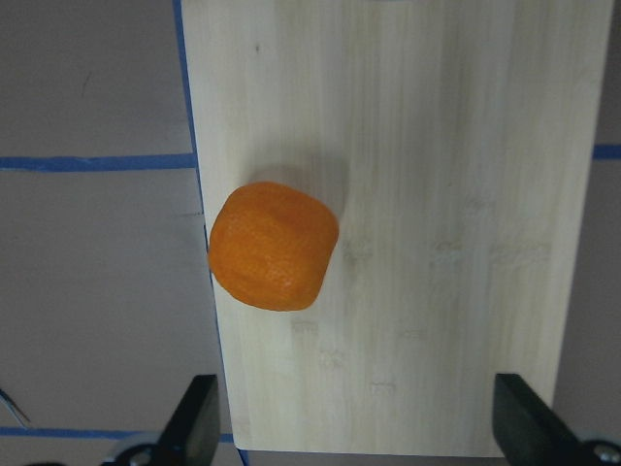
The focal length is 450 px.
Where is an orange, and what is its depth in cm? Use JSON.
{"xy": [275, 235], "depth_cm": 23.1}
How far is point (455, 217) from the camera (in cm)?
28.8
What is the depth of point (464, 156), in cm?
27.5
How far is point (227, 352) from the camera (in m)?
0.340
